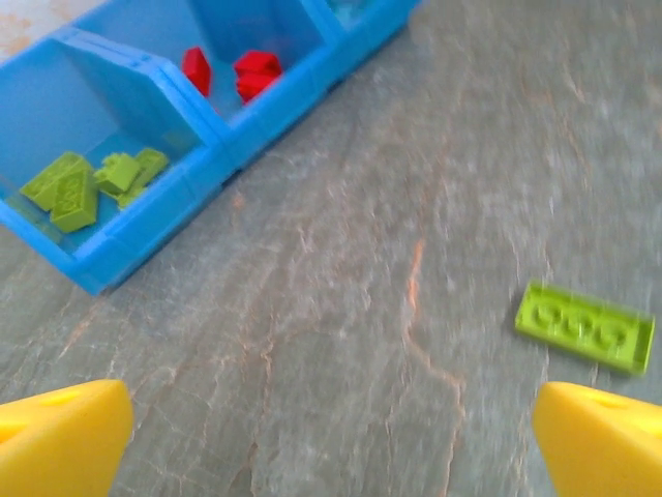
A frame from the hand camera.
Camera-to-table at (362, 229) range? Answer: Approx. 31.5 centimeters
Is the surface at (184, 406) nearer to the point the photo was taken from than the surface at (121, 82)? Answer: Yes
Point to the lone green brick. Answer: (587, 326)
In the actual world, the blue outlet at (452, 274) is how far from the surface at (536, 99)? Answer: I can't tell, because I don't see any blue outlet.
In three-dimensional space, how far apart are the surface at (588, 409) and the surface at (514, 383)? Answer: Approx. 16.7 centimeters
